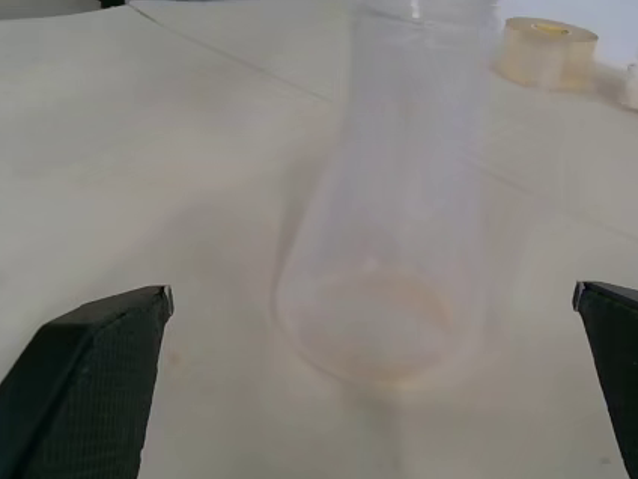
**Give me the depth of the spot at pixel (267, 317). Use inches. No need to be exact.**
It's roughly 11 in from the lens.

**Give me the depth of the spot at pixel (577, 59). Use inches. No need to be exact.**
It's roughly 25 in from the lens.

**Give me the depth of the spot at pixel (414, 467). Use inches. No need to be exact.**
It's roughly 8 in from the lens.

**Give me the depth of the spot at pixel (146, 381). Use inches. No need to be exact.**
It's roughly 4 in from the lens.

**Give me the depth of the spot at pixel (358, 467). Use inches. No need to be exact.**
It's roughly 8 in from the lens.

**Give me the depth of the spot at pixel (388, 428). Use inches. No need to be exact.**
It's roughly 9 in from the lens.

